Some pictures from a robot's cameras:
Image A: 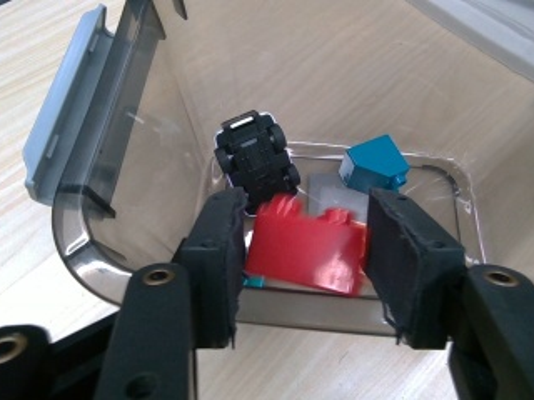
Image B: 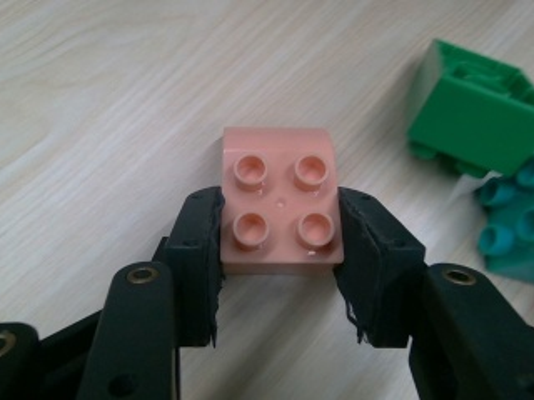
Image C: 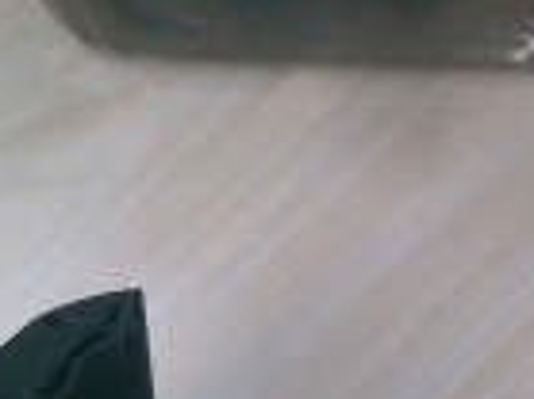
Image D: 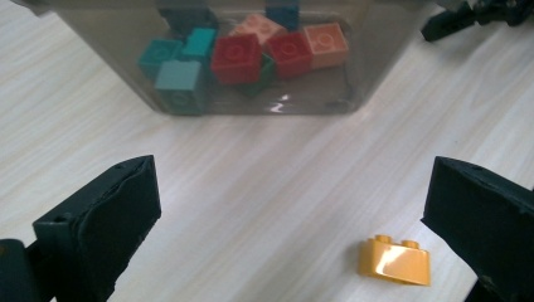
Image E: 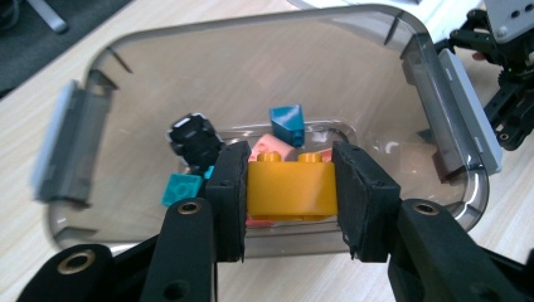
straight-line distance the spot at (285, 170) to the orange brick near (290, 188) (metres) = 0.007
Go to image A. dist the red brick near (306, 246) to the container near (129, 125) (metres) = 0.092
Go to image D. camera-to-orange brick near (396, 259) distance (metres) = 0.156
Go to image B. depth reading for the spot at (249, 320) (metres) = 0.104
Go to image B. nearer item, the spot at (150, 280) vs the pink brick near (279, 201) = spot at (150, 280)
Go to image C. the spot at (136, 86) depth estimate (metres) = 0.222
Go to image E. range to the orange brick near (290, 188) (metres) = 0.097
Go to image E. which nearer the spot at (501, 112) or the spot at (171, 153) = spot at (501, 112)
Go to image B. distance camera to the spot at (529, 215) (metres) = 0.098
